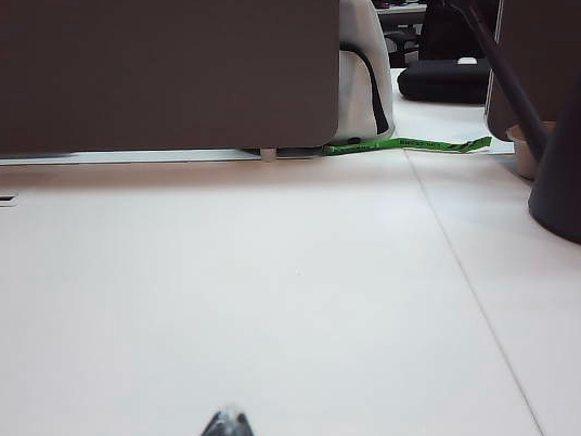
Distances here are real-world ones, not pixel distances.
The direct distance between pixel (284, 318) and pixel (245, 9) works out to 42.1 centimetres.
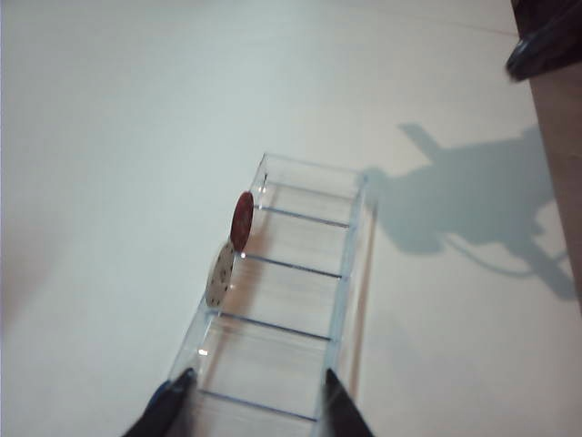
The direct distance between pixel (97, 324) and pixel (29, 151) works out to 16.4 centimetres.
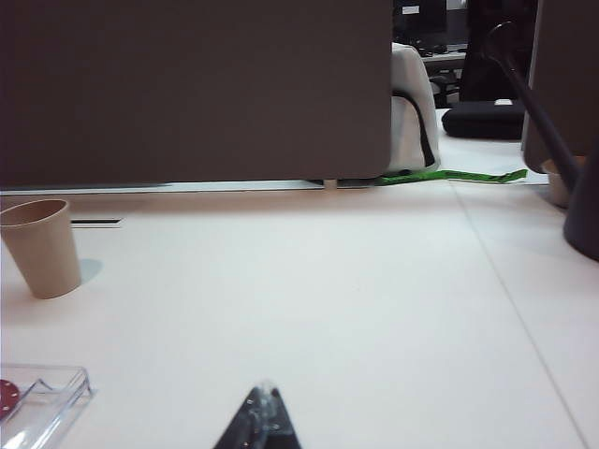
The direct distance between pixel (80, 41) and pixel (553, 396) works out to 76.3 centimetres.
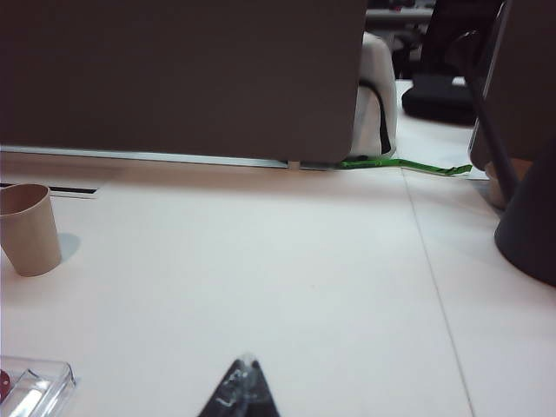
The direct distance between pixel (58, 298) and pixel (494, 153) works out to 60.7 centimetres.
